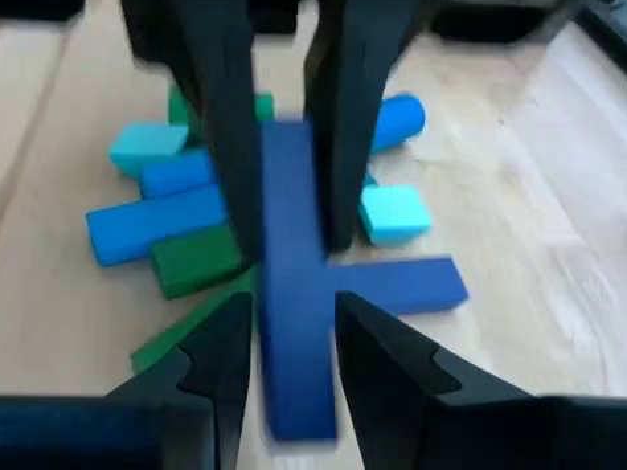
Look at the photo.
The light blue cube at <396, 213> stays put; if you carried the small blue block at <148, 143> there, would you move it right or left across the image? Right.
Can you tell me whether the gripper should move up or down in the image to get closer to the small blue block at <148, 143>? Up.
